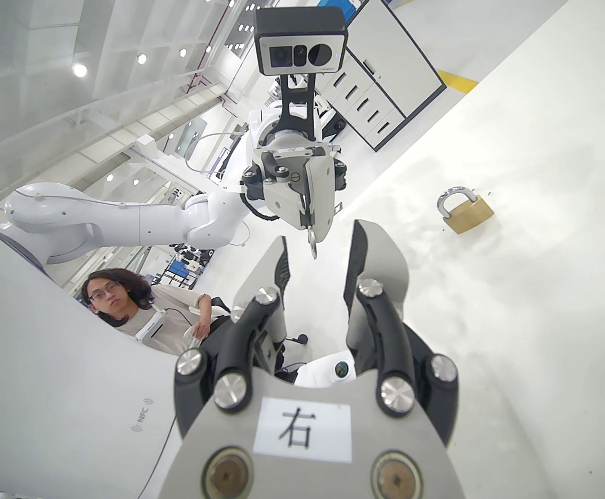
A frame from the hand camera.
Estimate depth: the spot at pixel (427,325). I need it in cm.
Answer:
around 24.5 cm
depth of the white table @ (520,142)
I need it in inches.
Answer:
around 10.2 in
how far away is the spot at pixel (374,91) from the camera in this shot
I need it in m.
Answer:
around 1.598 m
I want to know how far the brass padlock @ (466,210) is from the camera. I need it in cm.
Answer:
around 24.4 cm
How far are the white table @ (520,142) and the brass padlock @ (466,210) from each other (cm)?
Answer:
around 11.8 cm
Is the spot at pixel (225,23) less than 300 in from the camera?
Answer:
yes
